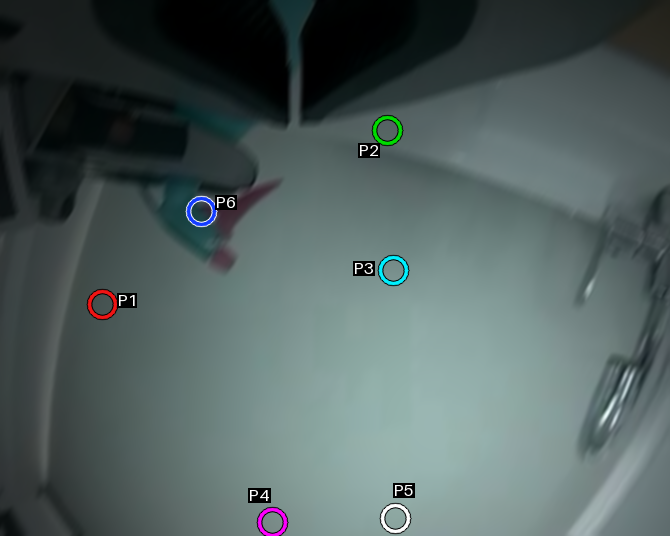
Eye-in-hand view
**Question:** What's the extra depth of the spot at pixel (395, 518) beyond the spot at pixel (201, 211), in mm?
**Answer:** Roughly 309 mm

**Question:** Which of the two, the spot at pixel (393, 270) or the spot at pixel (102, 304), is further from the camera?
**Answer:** The spot at pixel (102, 304)

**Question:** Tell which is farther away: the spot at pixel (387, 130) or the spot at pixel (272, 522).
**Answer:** The spot at pixel (272, 522)

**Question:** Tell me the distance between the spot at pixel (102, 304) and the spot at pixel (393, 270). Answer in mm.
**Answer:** Roughly 901 mm

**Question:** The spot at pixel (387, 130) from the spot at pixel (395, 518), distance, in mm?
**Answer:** Roughly 675 mm

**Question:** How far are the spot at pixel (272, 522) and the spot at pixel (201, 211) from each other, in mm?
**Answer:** Roughly 734 mm

